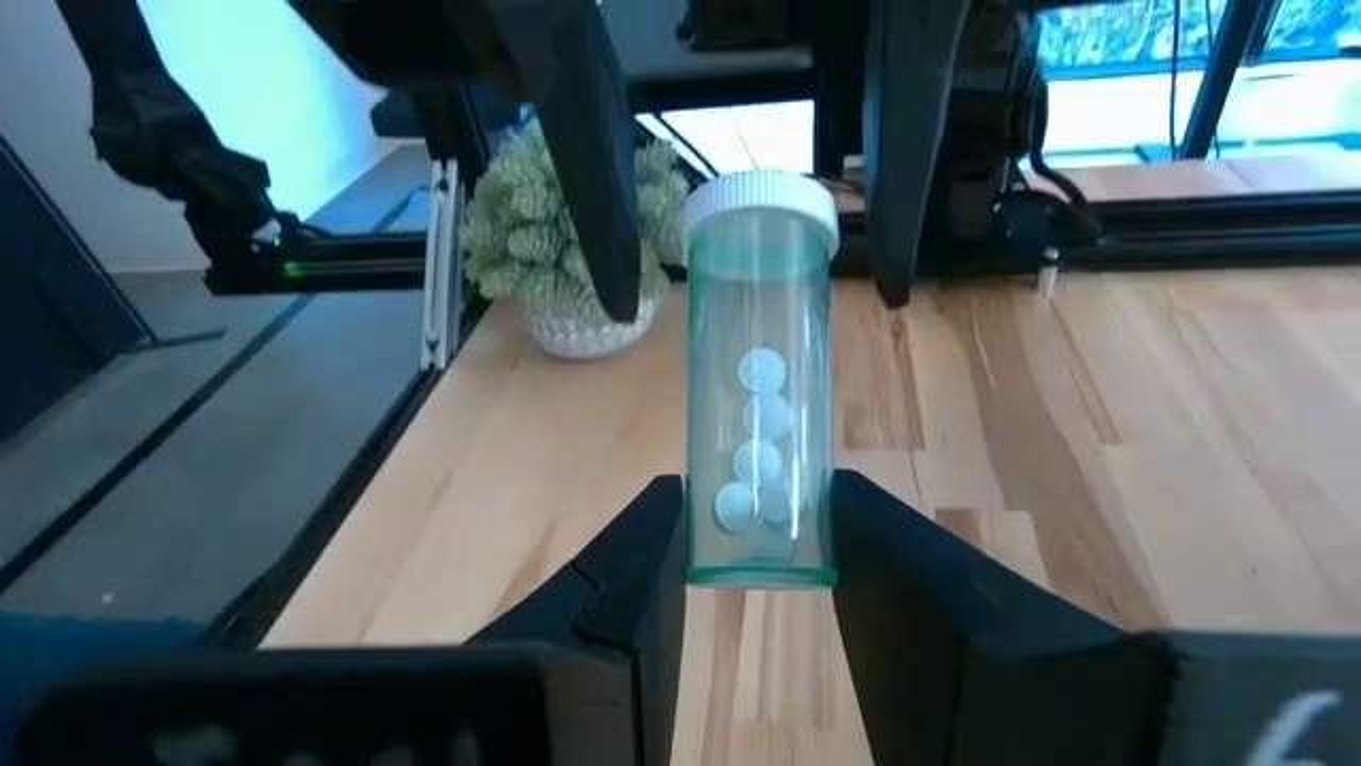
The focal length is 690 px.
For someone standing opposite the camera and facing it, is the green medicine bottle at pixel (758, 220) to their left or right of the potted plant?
Left
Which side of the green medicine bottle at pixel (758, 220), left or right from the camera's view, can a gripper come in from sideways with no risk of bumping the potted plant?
Right
